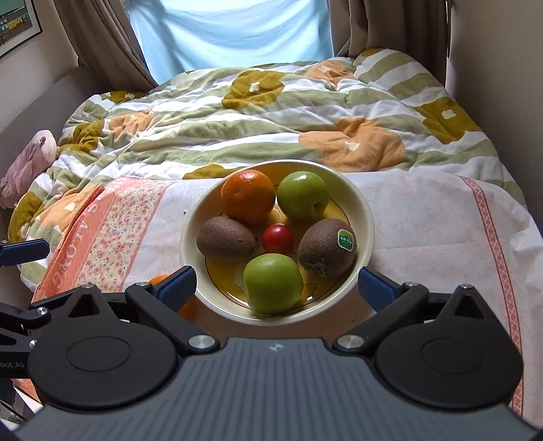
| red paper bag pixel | can't see any red paper bag |
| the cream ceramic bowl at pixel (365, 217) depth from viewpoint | 24 cm |
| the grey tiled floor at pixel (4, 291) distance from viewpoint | no grey tiled floor in view |
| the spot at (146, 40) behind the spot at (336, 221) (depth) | 97 cm |
